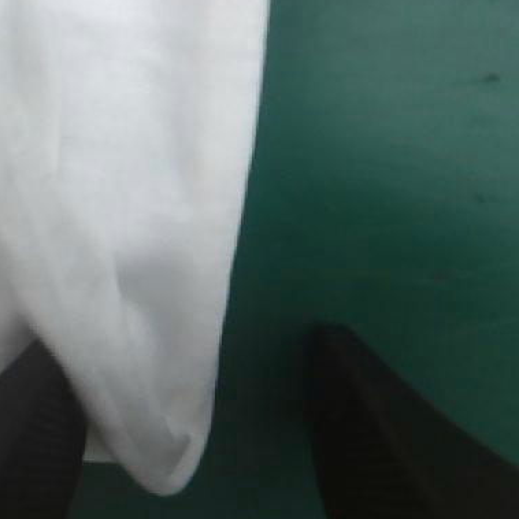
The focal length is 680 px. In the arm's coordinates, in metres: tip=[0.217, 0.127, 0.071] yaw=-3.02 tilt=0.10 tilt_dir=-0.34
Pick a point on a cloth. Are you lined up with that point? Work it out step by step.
Cloth: at (8, 84)
Going straight down, the gripper lands at: (199, 370)
Offset right in the image ≈ -0.026 m
Offset up in the image ≈ 0.054 m
Image right, in the arm's axes = (cos(yaw), sin(yaw)) = (cos(-3.02), sin(-3.02)) = (-0.993, -0.121)
Image up, in the arm's axes = (-sin(yaw), cos(yaw)) = (0.121, -0.993)
Move = offset right × image right + offset up × image up = -0.026 × (-0.993, -0.121) + 0.054 × (0.121, -0.993) = (0.032, -0.050) m
New position = tip + move = (0.217, 0.127) + (0.032, -0.050) = (0.249, 0.077) m
Length of the move = √(0.032² + (-0.050)²) = 0.059 m
Lined up (within 0.02 m)? 0.059 ≥ 0.02, so no
